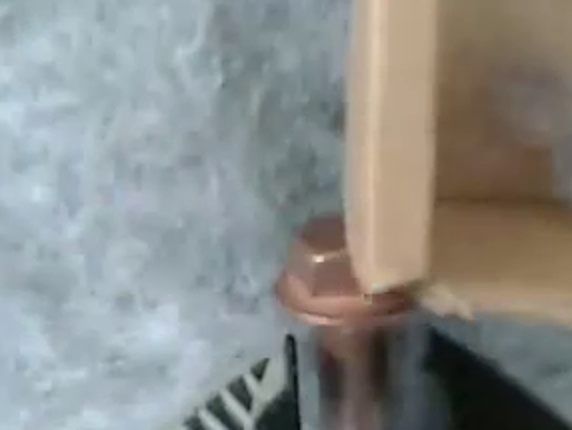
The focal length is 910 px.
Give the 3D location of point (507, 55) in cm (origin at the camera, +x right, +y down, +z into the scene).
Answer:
(2.8, -2.0, 11.4)

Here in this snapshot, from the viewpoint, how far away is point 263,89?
0.375ft

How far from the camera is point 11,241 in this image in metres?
0.12

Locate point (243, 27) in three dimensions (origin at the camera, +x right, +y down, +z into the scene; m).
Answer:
(-0.005, -0.023, 0.112)

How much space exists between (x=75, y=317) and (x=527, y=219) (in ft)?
0.20

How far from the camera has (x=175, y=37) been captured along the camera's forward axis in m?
0.11

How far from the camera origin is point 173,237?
0.400ft

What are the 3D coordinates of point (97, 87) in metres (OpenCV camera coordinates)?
(-0.023, -0.016, 0.115)

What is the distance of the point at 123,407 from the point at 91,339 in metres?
0.01

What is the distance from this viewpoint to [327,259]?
0.359 ft

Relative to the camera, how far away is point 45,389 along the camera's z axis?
0.13m

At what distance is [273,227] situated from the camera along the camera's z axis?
12.1 cm

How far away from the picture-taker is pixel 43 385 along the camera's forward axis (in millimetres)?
130

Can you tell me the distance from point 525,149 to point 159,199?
0.159 feet

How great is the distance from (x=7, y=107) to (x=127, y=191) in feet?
0.06

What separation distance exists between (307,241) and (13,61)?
0.135ft

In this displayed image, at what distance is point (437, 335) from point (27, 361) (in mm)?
56

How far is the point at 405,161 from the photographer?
0.245 feet
